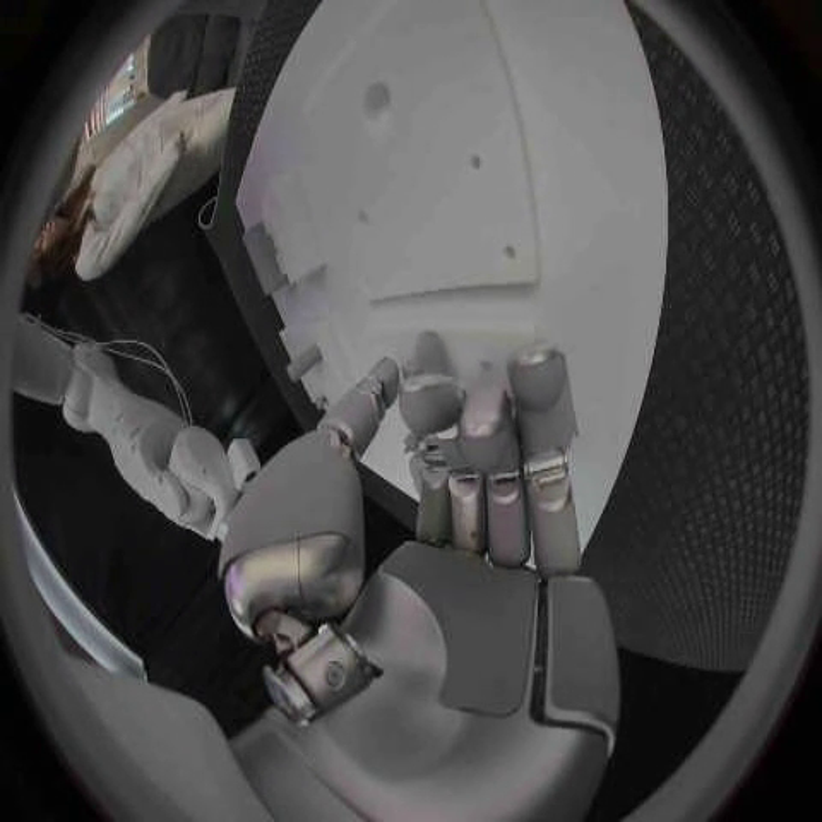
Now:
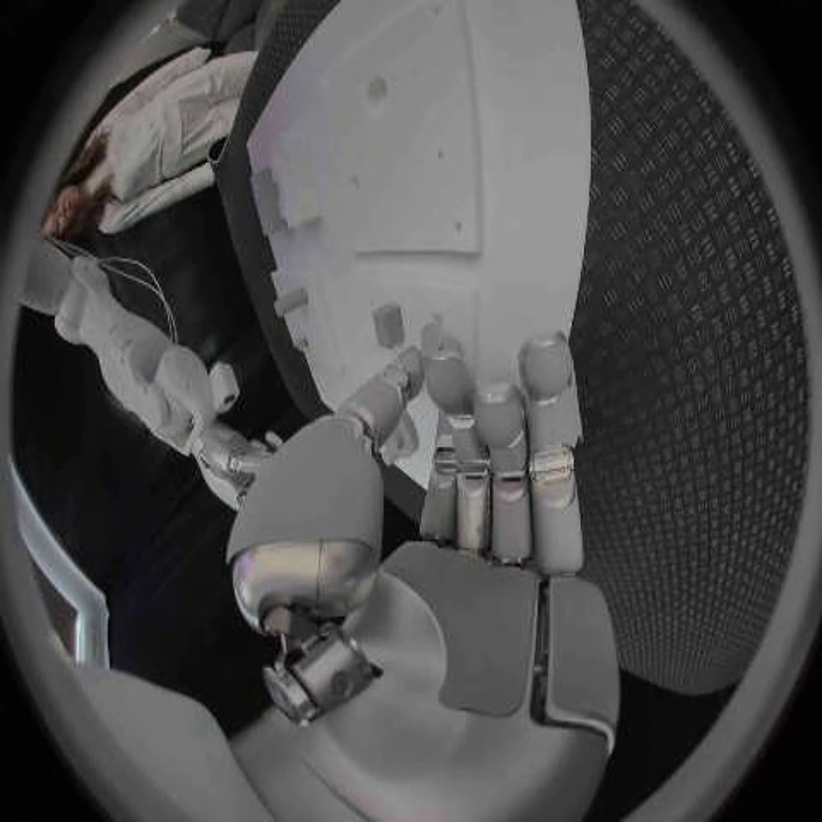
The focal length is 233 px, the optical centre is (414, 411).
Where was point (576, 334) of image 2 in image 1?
[649, 359]
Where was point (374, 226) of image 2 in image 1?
[393, 267]
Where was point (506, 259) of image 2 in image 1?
[567, 284]
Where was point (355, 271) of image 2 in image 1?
[374, 320]
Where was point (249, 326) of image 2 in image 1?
[264, 383]
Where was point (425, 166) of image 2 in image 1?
[454, 182]
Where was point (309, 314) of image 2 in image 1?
[325, 371]
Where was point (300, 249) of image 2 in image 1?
[307, 303]
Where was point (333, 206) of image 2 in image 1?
[339, 251]
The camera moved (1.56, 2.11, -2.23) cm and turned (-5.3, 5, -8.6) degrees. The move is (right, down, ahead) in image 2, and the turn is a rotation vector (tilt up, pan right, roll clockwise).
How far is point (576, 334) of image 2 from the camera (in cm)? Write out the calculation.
Same point in image 1: (649, 359)
Lens distortion: too large to triangulate
Depth ≈ 9.8 cm
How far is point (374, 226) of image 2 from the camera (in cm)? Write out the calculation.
Same point in image 1: (393, 267)
Lens distortion: too large to triangulate
Depth ≈ 13.4 cm
